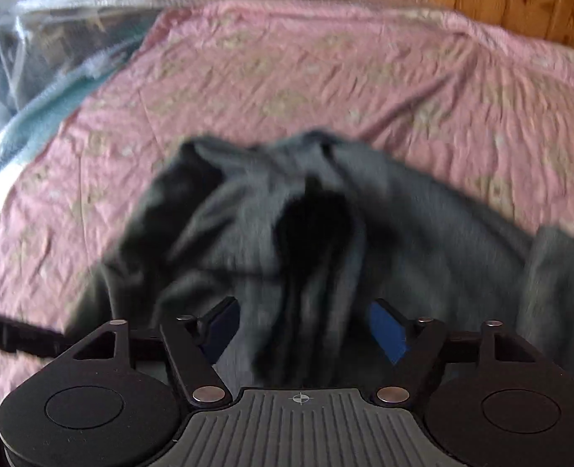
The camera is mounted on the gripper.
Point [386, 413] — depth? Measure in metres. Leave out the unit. 0.054
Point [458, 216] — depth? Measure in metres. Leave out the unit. 0.211
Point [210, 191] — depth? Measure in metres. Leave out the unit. 0.253
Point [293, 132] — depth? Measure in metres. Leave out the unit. 0.325
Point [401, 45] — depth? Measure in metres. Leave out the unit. 0.401
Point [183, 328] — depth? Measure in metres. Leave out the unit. 0.087
